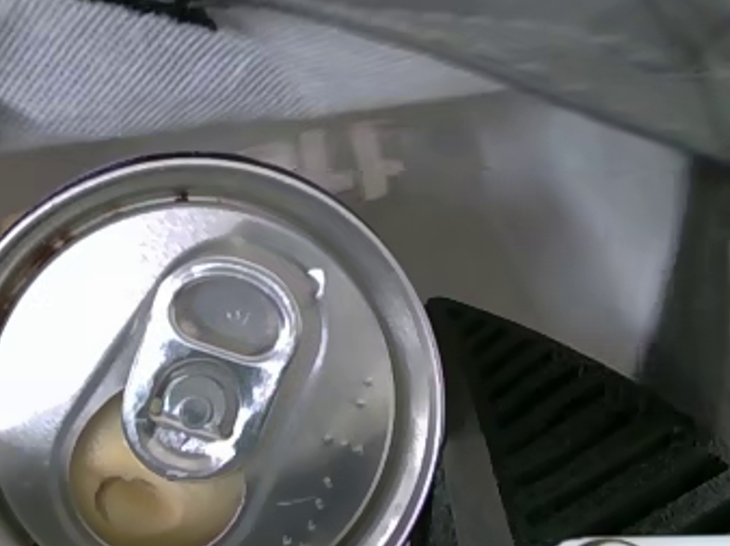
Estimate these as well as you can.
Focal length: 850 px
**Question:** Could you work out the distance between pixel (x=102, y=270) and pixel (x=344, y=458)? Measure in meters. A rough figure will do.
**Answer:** Somewhere around 0.03 meters.

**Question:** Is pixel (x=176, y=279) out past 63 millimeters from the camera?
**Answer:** yes

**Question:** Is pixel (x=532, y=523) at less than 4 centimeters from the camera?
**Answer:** no

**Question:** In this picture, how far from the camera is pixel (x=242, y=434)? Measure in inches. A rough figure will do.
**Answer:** I'd say 3 inches.

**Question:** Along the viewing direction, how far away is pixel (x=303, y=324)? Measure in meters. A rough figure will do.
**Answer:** Close to 0.09 meters.

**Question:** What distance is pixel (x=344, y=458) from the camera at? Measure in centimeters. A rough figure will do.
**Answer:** Estimated at 9 centimeters.

